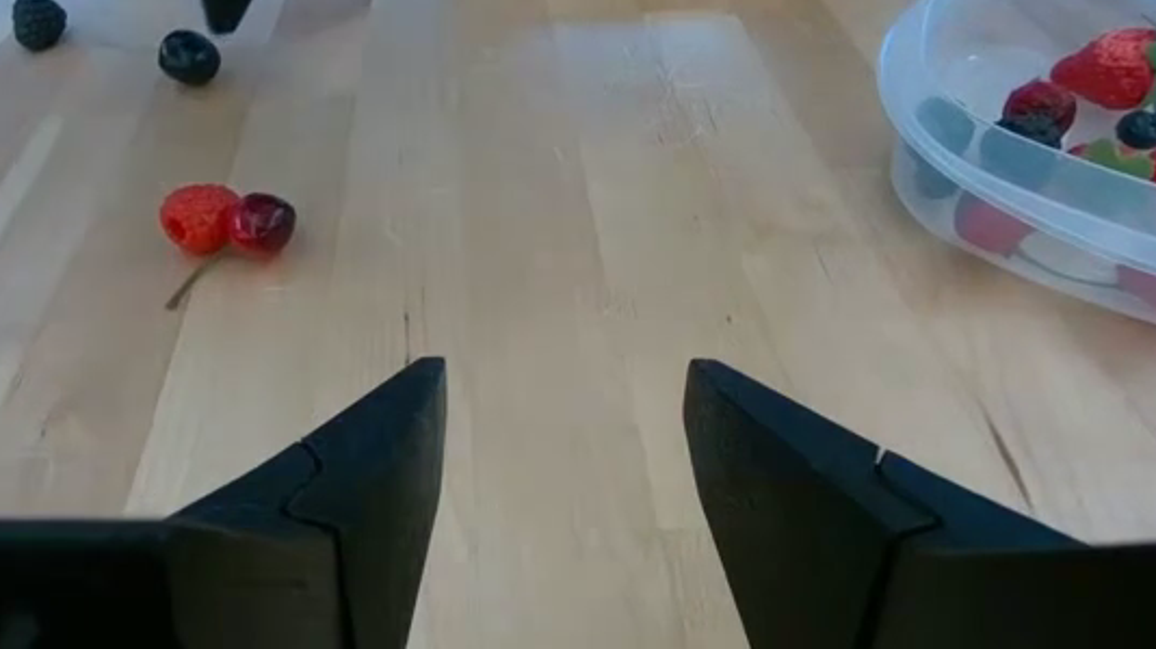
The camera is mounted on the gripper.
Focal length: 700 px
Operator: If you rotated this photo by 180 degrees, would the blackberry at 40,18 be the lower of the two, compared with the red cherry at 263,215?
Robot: Yes.
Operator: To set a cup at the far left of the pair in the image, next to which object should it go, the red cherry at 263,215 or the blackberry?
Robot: The blackberry.
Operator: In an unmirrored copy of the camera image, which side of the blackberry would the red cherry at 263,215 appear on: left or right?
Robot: Right.
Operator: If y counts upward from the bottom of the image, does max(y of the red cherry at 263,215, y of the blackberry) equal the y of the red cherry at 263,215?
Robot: No.
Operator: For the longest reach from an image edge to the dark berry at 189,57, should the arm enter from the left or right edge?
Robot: Right.
